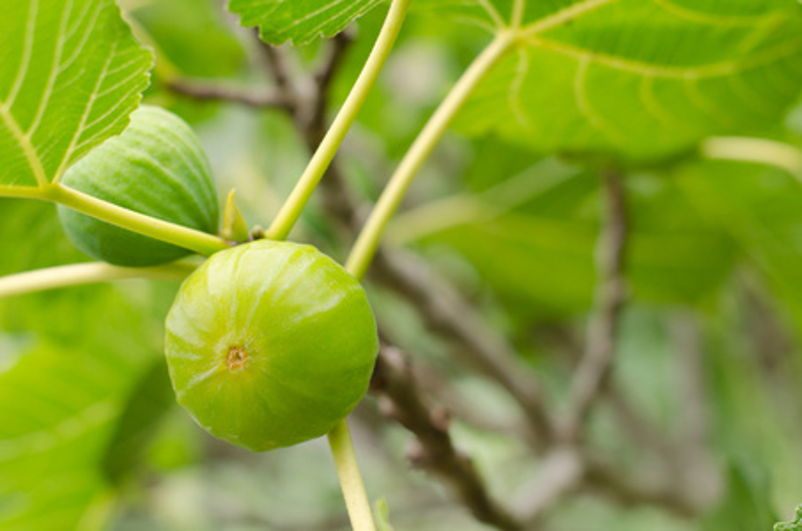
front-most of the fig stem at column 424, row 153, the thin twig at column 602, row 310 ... the fig stem
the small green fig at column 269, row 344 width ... 4 centimeters
